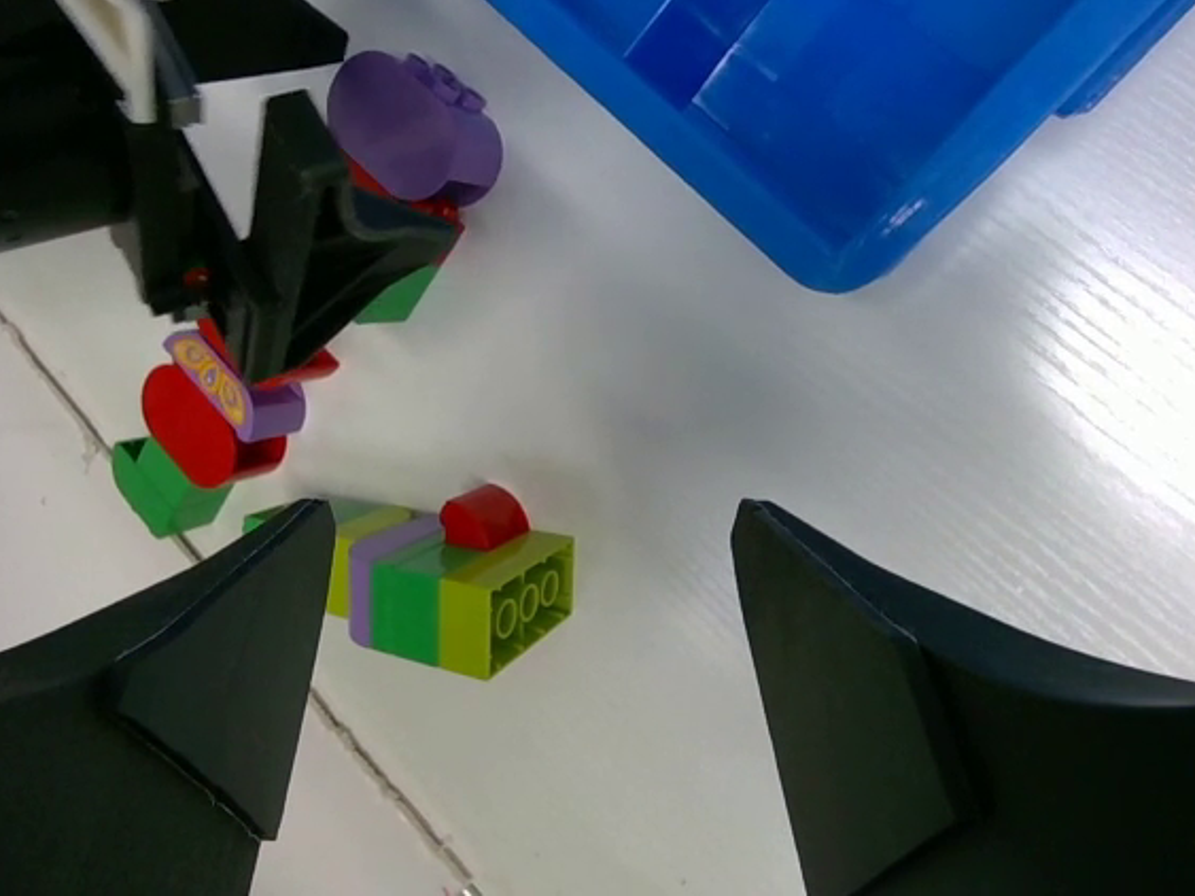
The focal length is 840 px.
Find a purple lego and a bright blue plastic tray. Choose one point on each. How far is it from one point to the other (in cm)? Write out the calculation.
Purple lego: pixel (406, 119), depth: about 29.5 cm
Bright blue plastic tray: pixel (835, 47), depth: about 25.5 cm
Gap across the image: about 13.8 cm
Depth gap = 29.5 - 25.5 = 4.0 cm
Distance = sqrt(gap across the image^2 + depth gap^2) = sqrt(13.8^2 + 4.0^2) = 14.4 cm
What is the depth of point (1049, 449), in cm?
24.3
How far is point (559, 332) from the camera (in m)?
0.311
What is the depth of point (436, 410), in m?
0.340
